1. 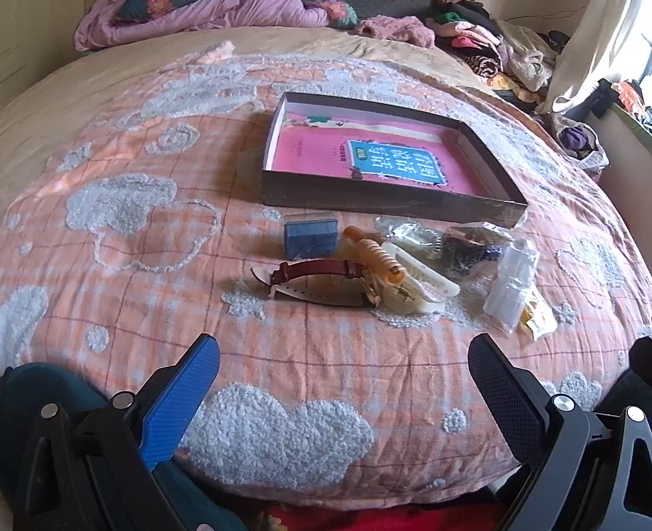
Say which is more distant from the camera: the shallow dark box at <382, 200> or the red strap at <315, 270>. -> the shallow dark box
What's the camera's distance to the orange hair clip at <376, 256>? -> 226 mm
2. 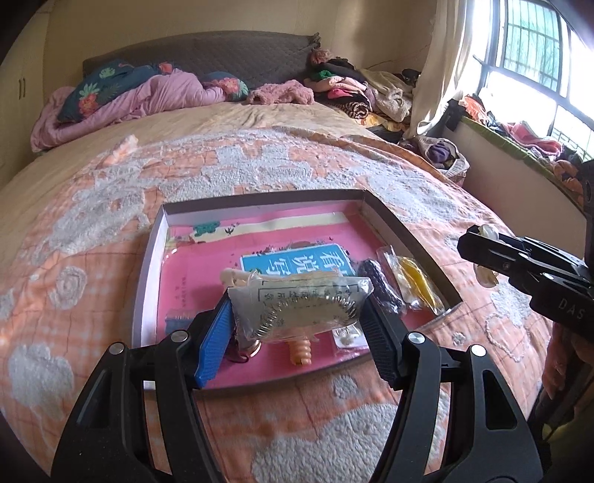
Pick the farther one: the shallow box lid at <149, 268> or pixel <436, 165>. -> pixel <436, 165>
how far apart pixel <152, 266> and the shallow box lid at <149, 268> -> 7 mm
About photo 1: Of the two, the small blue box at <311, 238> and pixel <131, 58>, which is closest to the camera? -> the small blue box at <311, 238>
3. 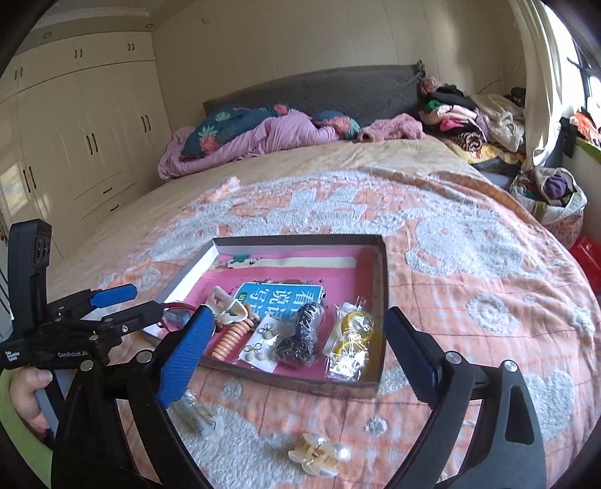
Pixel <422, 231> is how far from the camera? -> 376 mm
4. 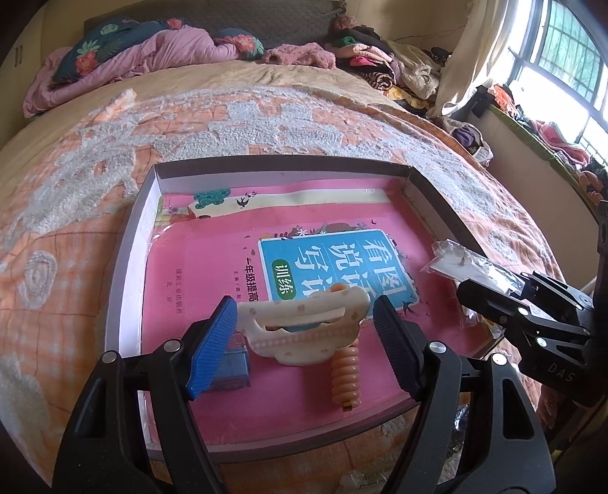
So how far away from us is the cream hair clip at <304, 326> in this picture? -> 119 mm
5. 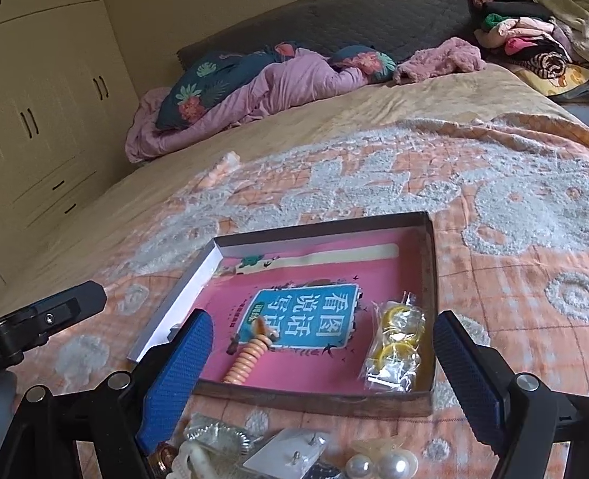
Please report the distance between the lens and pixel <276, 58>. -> 1607 mm
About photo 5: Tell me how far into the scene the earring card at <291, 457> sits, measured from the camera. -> 175 mm
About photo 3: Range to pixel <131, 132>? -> 1808 mm
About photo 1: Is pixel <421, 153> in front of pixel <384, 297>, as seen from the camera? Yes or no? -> no
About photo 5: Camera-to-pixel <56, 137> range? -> 1859 mm
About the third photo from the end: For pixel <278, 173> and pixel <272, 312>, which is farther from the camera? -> pixel <278, 173>
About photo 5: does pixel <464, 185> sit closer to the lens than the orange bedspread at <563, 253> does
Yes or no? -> no
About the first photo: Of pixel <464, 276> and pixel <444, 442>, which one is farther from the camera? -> pixel <464, 276>
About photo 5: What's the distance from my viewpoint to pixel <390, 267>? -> 346 mm
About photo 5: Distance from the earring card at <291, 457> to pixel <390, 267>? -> 231 mm
